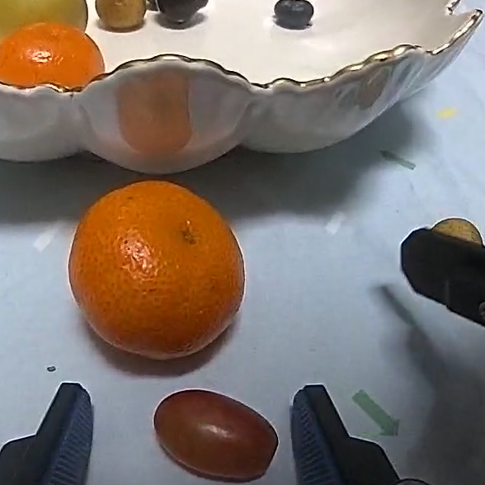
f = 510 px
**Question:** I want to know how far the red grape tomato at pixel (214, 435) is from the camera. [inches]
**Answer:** 4.2 in

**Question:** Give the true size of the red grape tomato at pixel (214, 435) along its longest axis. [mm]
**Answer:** 29 mm

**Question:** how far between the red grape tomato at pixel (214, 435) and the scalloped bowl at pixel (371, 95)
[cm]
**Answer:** 10.0 cm

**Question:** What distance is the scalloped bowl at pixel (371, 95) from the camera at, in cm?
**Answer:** 13.0 cm

